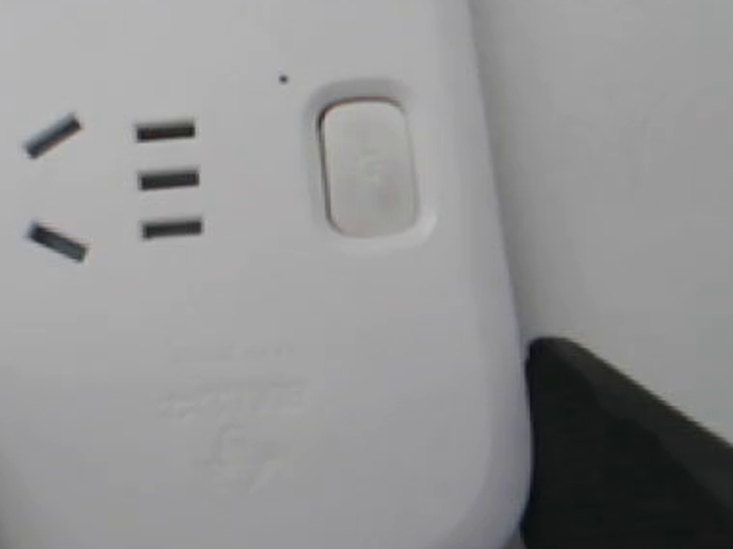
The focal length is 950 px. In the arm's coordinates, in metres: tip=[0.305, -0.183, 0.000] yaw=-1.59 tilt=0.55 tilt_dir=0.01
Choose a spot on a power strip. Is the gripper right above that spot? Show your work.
Power strip: at (229, 341)
Where the gripper would land: (242, 446)
Offset right in the picture ~ -0.001 m
Offset up in the picture ~ 0.013 m
Picture right, in the arm's axes = (cos(yaw), sin(yaw)) = (cos(-1.59), sin(-1.59)) = (-0.019, -1.000)
Picture up, in the arm's axes = (-sin(yaw), cos(yaw)) = (1.000, -0.019)
Move = offset right * picture right + offset up * picture up = -0.001 * (-0.019, -1.000) + 0.013 * (1.000, -0.019) = (0.013, 0.001) m
Target = tip + move = (0.305, -0.183) + (0.013, 0.001) = (0.318, -0.182) m
Length of the move = sqrt(0.013**2 + 0.001**2) = 0.013 m
Lined up (within 0.02 m)? 0.013 < 0.02, so yes
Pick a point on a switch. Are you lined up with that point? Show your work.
Switch: at (368, 144)
Where the gripper would land: (242, 446)
Offset right in the picture ~ 0.015 m
Offset up in the picture ~ 0.036 m
Picture right, in the arm's axes = (cos(yaw), sin(yaw)) = (cos(-1.59), sin(-1.59)) = (-0.019, -1.000)
Picture up, in the arm's axes = (-sin(yaw), cos(yaw)) = (1.000, -0.019)
Move = offset right * picture right + offset up * picture up = 0.015 * (-0.019, -1.000) + 0.036 * (1.000, -0.019) = (0.036, -0.016) m
Target = tip + move = (0.305, -0.183) + (0.036, -0.016) = (0.341, -0.199) m
Length of the move = sqrt(0.036**2 + (-0.016)**2) = 0.039 m
Lined up (within 0.02 m)? 0.039 >= 0.02, so no
